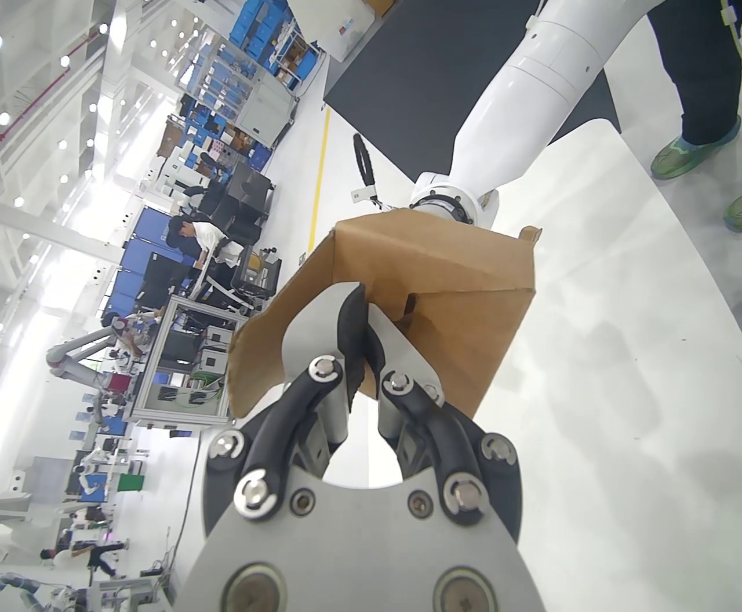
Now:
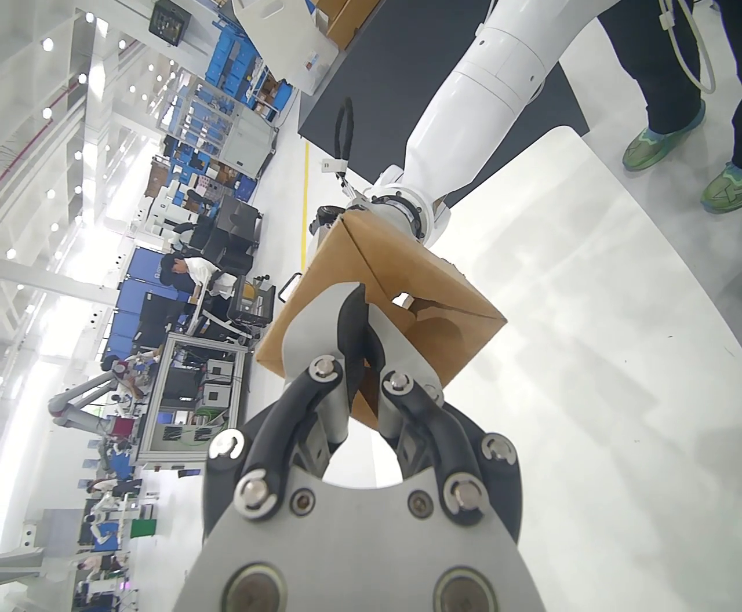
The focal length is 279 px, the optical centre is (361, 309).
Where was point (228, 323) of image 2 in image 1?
[231, 292]
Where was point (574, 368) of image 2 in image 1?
[584, 366]
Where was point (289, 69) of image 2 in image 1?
[321, 32]
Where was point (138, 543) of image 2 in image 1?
[124, 497]
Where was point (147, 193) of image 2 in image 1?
[159, 153]
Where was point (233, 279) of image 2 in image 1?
[240, 248]
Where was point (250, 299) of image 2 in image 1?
[255, 270]
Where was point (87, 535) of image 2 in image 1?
[75, 485]
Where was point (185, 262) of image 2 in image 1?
[193, 226]
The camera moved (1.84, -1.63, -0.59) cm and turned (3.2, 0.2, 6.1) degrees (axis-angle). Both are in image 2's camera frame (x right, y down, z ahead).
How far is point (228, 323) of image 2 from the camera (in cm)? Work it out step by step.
Match in image 1: (231, 292)
Lens distortion: small
Corrected for the turn = (231, 292) rotated by (-3.2, -0.2, -6.1) degrees = (230, 322)
Shift in x = 230 - 228 = 2 px, too small to triangulate
Depth by eye ~ 311.5 cm
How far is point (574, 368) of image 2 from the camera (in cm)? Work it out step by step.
Match in image 1: (584, 366)
Lens distortion: too large to triangulate
Depth by eye ~ 37.3 cm
